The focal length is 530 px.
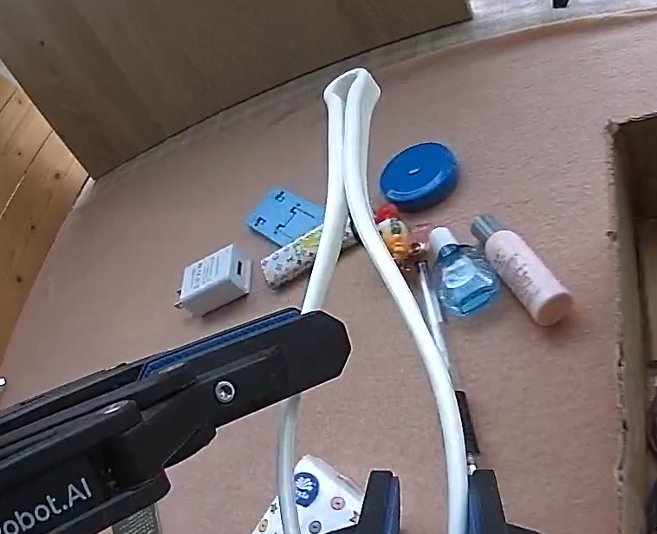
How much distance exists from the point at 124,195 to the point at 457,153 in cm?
43.0

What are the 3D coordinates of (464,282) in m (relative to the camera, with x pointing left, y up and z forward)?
(-0.065, -0.007, 0.252)

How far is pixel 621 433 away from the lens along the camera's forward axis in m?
0.13

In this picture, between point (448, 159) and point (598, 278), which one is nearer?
point (598, 278)

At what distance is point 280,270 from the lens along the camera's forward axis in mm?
342

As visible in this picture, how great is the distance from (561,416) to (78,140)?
0.69m

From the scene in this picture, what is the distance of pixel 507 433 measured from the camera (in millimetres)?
214

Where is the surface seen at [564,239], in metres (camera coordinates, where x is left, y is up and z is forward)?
(-0.118, 0.016, 0.252)

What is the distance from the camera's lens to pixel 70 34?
0.55 metres

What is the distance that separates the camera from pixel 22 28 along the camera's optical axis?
549 millimetres

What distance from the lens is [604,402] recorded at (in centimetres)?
19.6

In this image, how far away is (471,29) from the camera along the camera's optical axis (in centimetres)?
42.1

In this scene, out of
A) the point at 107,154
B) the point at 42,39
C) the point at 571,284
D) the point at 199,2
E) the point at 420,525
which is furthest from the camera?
the point at 107,154

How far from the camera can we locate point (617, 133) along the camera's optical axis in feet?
0.64

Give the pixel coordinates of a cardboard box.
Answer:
(631, 302)

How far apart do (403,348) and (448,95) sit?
0.662ft

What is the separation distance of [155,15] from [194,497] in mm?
469

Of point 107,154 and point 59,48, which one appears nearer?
point 59,48
